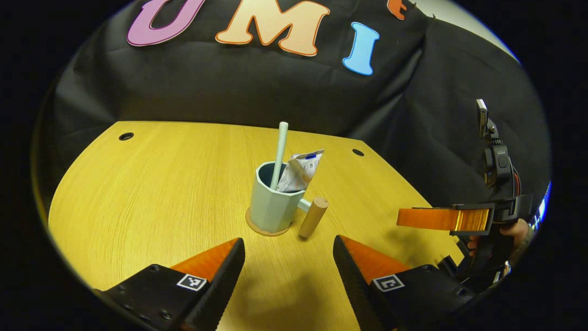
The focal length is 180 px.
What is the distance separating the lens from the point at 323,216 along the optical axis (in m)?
0.337

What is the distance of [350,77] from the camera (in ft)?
2.039

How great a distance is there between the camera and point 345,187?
0.454 metres

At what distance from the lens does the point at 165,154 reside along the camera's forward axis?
0.355 meters

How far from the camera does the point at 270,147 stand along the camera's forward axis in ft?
1.771

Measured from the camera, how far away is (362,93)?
678mm

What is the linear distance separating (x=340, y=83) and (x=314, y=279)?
2.395 feet

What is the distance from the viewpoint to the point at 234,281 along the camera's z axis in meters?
0.095

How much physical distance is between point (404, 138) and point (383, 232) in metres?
0.671

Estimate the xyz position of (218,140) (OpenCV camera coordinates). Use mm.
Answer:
(-228, -85, 489)

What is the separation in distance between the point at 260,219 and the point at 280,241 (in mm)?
56

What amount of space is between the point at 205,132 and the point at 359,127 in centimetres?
68.1

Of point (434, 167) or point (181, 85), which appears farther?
point (434, 167)

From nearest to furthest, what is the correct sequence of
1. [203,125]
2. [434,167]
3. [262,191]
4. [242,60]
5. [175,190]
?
[262,191] → [175,190] → [242,60] → [203,125] → [434,167]

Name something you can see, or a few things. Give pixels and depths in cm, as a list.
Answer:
- toothpaste tube [299, 167]: 20.9 cm
- pale green cup [271, 203]: 23.3 cm
- wooden handle [313, 217]: 23.7 cm
- wooden desktop [161, 185]: 27.5 cm
- toothbrush [280, 155]: 26.9 cm
- round coaster [268, 230]: 26.9 cm

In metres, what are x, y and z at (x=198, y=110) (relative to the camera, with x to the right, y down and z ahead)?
(-0.336, -0.220, 0.523)

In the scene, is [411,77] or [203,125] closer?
[203,125]

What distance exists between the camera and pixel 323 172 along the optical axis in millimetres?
488
